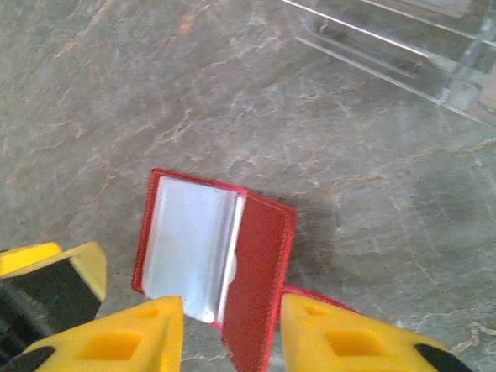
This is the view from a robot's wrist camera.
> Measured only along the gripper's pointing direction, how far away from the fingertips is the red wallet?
The red wallet: 12.4 cm.
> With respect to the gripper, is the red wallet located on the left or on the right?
From what I can see, left.
